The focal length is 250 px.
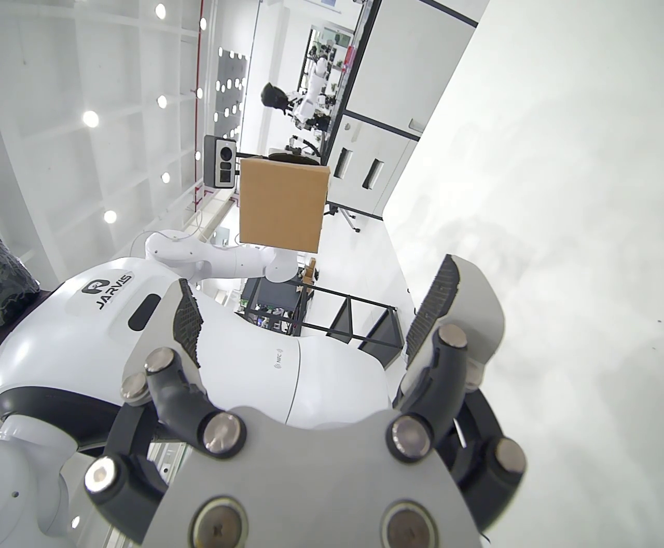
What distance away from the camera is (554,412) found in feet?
0.717

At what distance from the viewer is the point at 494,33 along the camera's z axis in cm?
45.6

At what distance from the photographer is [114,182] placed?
4725 mm

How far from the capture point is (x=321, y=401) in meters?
0.410

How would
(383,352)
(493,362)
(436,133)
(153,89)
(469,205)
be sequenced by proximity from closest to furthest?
(493,362) < (469,205) < (436,133) < (383,352) < (153,89)

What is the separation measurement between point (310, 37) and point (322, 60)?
15.361 feet

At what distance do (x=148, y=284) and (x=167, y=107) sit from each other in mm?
6559

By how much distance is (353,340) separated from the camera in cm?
237.3

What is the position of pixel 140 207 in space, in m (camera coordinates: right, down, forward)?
(-4.046, -1.304, 5.463)

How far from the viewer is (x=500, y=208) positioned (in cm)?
35.2

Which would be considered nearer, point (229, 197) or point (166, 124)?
point (166, 124)

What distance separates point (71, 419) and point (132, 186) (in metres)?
6.121

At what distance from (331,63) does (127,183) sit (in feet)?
16.894

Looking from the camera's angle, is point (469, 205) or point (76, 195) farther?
point (76, 195)

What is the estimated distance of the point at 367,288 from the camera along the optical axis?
9.156ft

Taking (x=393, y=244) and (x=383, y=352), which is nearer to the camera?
(x=393, y=244)

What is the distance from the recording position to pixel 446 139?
0.544 m

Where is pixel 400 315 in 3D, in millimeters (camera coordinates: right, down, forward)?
(624, 402, 1978)

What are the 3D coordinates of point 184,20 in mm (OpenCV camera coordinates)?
(-2826, -5093, 4750)

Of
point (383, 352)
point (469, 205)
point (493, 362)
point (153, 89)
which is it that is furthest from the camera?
point (153, 89)

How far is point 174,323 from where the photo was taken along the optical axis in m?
0.094

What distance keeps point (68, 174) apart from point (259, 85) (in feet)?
13.698

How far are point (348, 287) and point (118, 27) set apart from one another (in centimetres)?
588.4
